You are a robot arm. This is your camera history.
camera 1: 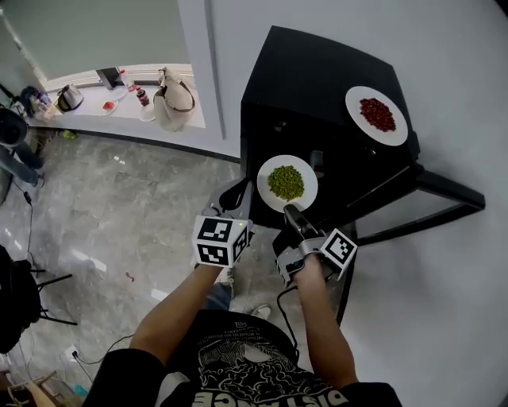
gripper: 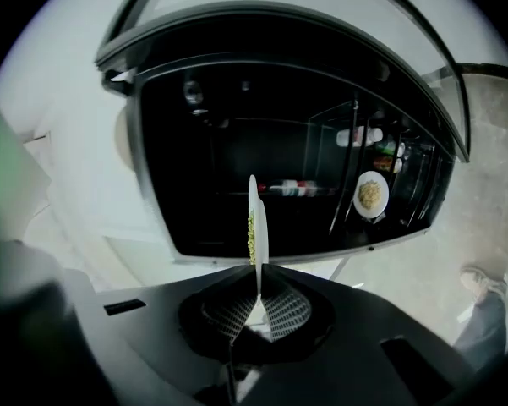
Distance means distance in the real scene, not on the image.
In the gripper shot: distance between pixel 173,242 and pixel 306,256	28 cm
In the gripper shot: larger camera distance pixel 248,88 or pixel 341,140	pixel 341,140
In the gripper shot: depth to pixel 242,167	46 cm
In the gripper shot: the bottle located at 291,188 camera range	45 cm
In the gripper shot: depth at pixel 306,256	25 cm
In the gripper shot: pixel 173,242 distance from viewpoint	23 cm
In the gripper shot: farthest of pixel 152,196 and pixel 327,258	pixel 327,258
